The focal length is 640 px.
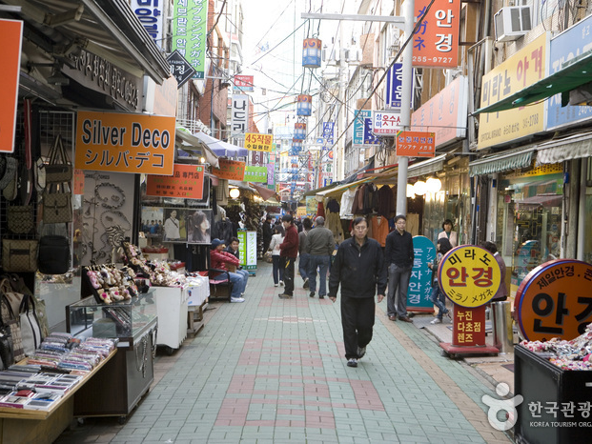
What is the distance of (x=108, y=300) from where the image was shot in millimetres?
6596

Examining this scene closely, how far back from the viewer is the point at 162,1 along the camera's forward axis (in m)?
13.8

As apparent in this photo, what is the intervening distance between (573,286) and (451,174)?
12.5 meters

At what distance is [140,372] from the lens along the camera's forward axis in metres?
6.70

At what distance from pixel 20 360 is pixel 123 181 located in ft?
15.7

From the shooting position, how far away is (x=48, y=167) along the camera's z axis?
669 cm

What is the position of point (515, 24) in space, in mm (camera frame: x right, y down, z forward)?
(4195, -3785, 12259)

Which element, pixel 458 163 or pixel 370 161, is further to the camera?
pixel 370 161

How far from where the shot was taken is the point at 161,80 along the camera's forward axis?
7.29 metres

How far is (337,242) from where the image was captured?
88.4 feet

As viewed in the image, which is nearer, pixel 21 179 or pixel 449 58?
pixel 21 179

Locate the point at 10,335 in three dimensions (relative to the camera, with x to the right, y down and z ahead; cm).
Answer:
(-236, 94, 535)

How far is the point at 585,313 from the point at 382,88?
85.8ft

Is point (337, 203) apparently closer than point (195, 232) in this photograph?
No

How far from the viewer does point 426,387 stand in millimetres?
7829

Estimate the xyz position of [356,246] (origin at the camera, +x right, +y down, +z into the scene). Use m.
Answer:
(0.84, 0.34, 8.98)

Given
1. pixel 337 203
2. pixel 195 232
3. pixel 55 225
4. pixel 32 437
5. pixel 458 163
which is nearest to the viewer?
pixel 32 437

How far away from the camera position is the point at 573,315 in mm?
6005

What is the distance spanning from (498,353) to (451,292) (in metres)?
1.24

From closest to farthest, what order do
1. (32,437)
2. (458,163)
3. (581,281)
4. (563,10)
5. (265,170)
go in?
(32,437)
(581,281)
(563,10)
(458,163)
(265,170)

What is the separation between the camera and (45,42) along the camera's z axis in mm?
5395

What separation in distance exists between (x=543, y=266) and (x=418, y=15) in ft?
35.7

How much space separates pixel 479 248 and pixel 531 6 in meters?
5.65
